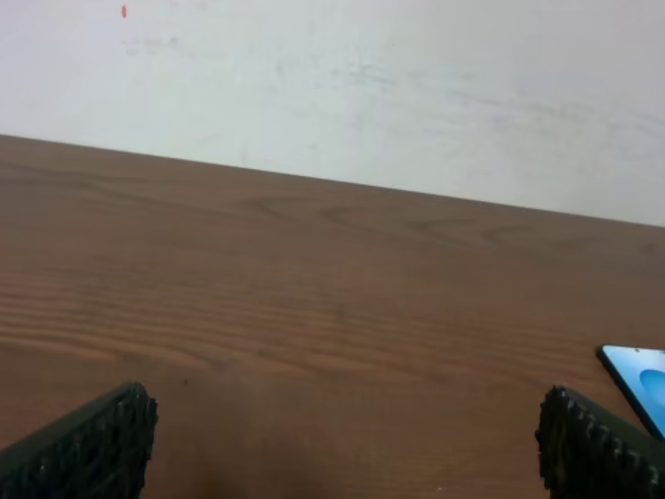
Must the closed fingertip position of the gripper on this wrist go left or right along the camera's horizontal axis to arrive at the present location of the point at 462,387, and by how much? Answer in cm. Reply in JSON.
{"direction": "right", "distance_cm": 9.4}

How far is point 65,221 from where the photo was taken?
43.0cm

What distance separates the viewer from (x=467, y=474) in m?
0.27

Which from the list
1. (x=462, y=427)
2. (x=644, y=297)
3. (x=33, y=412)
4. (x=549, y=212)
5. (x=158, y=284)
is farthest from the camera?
(x=549, y=212)

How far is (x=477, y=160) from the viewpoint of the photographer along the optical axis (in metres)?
0.61

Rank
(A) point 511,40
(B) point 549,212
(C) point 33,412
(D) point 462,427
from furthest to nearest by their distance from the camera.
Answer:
(B) point 549,212 > (A) point 511,40 > (D) point 462,427 > (C) point 33,412

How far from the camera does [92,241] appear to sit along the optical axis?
16.14 inches

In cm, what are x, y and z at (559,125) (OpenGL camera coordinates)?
(30.8, 16.8, -59.5)

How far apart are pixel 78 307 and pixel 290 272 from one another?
171mm

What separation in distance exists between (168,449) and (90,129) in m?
0.45

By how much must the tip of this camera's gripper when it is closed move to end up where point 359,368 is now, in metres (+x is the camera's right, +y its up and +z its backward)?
(0.017, -0.054, -0.237)

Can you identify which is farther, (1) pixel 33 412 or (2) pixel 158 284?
(2) pixel 158 284

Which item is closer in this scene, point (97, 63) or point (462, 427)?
point (462, 427)

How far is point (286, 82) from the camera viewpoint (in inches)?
21.49

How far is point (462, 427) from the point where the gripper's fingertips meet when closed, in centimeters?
23.9

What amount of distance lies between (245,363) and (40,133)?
1.455 feet

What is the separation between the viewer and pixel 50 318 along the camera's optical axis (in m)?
0.33

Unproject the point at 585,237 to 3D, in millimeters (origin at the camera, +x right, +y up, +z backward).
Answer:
(349, 16, -602)

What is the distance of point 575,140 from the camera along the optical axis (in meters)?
0.61

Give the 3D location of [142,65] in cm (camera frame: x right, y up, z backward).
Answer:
(-22.0, 21.3, -52.8)

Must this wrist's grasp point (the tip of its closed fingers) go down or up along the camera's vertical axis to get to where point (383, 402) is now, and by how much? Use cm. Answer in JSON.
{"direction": "down", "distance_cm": 7.2}

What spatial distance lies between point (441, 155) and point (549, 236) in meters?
0.18

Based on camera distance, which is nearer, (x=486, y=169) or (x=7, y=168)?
(x=7, y=168)

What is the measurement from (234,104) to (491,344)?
0.40 meters

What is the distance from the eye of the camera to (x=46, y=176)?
0.49m

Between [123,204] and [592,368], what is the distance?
472 millimetres

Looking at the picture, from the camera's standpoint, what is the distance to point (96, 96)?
21.37 inches
